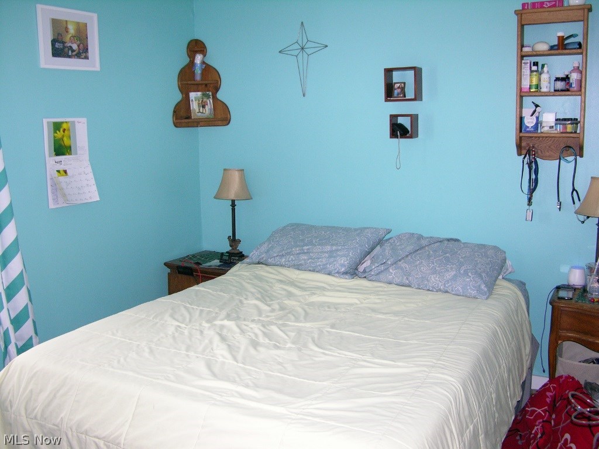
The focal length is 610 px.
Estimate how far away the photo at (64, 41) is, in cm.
325.5
